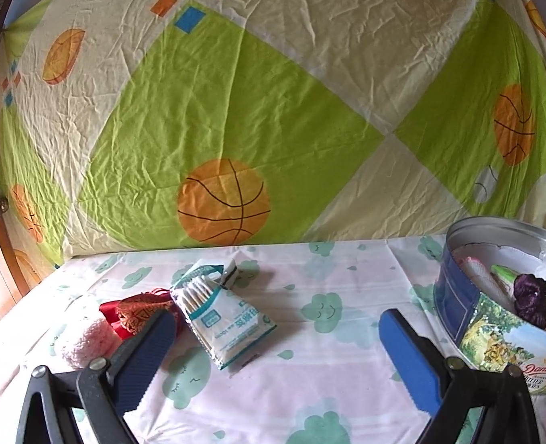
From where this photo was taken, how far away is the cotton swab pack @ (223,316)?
Roughly 222mm.

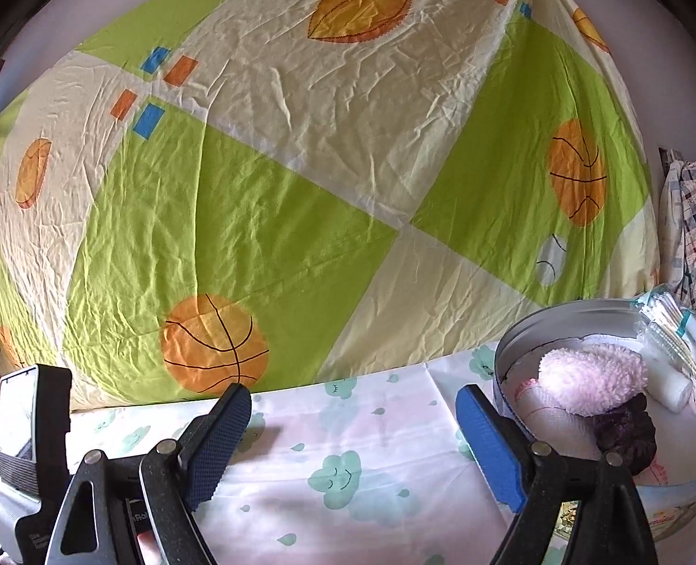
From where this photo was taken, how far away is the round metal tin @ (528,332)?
Roughly 258mm.

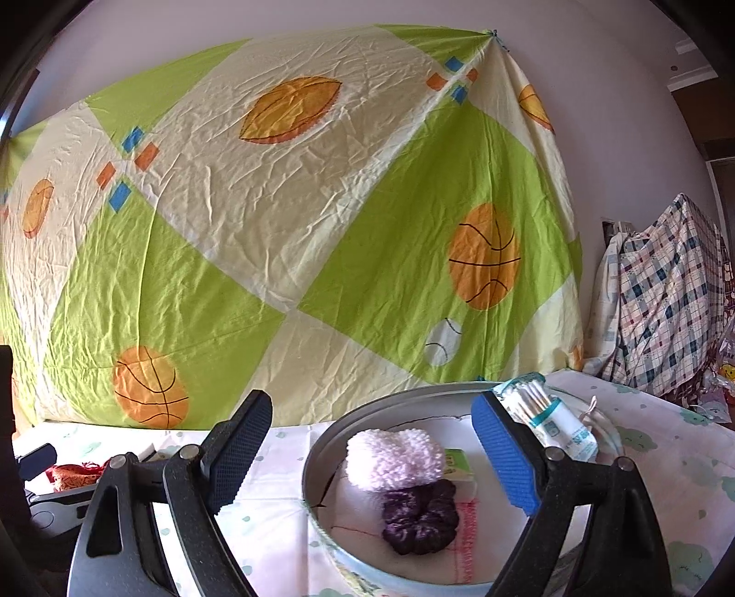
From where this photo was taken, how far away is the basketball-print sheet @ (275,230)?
Roughly 331mm.

